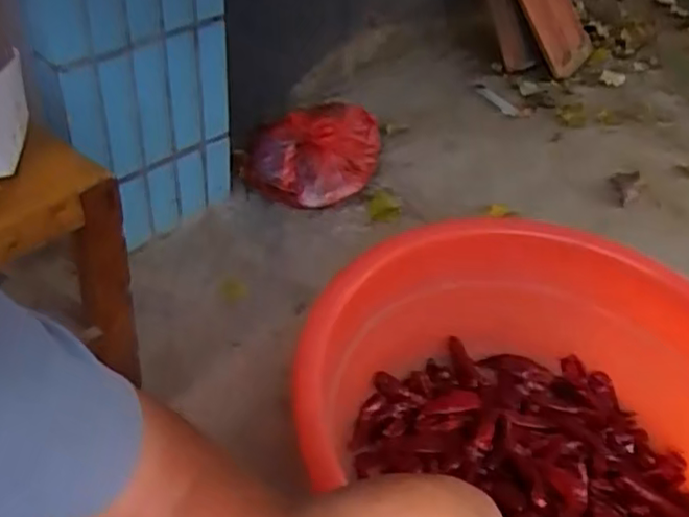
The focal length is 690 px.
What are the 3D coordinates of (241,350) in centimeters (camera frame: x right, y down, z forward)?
(-15.1, 13.4, 101.1)

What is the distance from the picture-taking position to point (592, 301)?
975 mm

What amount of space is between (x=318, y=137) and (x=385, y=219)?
0.190 m

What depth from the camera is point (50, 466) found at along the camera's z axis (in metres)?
0.294

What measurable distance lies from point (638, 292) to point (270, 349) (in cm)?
51.5

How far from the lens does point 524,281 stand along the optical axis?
38.84 inches

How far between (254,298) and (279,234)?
0.411 feet

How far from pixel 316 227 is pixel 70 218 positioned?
60.1 centimetres

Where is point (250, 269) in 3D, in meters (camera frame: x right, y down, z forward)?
(-0.157, 0.019, 1.147)

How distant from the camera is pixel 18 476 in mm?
288

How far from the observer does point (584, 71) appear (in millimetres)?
1542

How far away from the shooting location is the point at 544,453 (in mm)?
884

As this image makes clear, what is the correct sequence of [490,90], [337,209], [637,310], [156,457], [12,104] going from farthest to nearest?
[490,90] → [337,209] → [637,310] → [12,104] → [156,457]

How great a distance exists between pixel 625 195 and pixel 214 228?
0.753 meters

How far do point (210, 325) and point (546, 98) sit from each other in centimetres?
91.8

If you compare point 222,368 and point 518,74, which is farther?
point 518,74

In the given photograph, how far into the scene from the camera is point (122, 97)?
1009 millimetres

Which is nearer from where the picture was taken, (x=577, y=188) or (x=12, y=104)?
(x=12, y=104)

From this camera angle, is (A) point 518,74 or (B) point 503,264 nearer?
(B) point 503,264

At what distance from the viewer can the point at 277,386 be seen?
0.971 m

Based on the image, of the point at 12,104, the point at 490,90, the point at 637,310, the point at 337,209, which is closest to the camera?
the point at 12,104

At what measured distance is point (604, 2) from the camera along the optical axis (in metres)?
1.703

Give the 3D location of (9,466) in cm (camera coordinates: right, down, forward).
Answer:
(-13.9, 8.6, 28.6)
